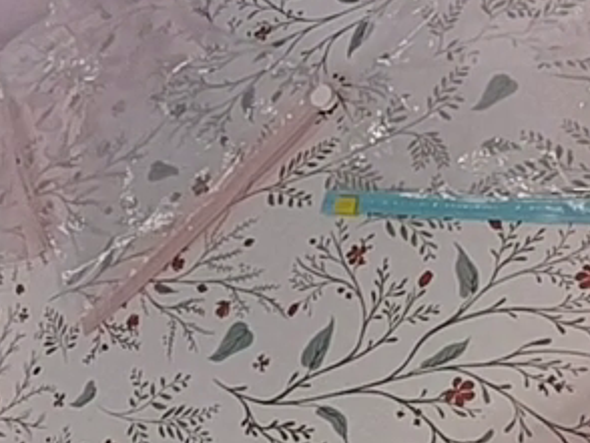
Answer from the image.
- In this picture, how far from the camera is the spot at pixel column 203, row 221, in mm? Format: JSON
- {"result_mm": 470}
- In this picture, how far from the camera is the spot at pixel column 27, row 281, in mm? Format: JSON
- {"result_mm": 552}
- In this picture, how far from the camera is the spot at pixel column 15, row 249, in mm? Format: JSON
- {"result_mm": 577}
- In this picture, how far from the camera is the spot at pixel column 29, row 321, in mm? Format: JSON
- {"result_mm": 532}
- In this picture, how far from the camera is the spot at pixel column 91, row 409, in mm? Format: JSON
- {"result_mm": 462}
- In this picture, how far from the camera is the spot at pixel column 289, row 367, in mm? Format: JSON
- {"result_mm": 399}
